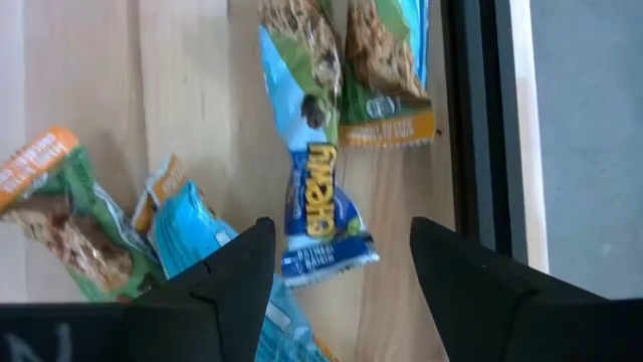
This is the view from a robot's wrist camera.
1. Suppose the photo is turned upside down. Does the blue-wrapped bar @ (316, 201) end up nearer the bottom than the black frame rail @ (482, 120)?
no
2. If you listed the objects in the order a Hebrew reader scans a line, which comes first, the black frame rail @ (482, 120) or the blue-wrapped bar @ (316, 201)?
the black frame rail
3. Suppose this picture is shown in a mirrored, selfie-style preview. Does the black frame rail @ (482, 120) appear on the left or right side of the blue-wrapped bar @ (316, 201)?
left
